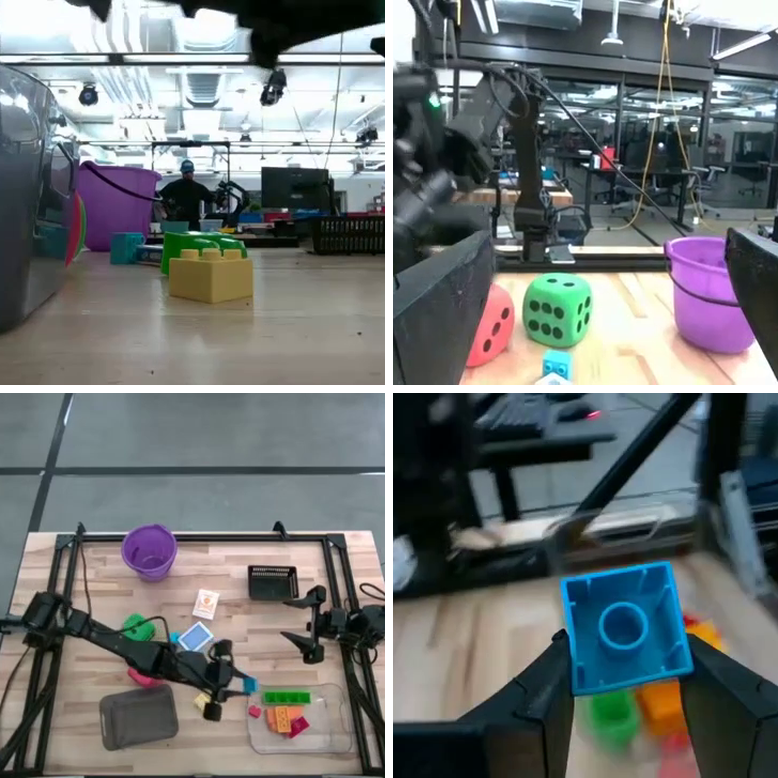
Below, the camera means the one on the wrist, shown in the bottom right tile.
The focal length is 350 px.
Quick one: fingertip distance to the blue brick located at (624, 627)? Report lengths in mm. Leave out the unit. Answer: 11
